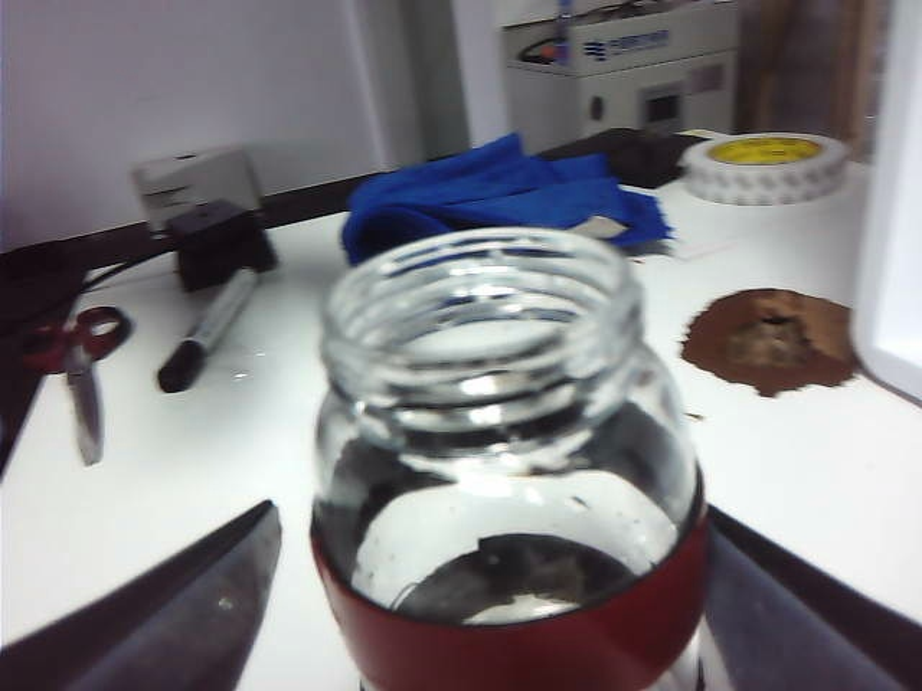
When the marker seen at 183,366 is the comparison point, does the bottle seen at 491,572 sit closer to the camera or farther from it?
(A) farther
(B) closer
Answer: B
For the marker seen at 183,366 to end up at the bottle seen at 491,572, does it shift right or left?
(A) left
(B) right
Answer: B
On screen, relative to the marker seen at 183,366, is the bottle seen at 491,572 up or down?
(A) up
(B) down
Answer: B
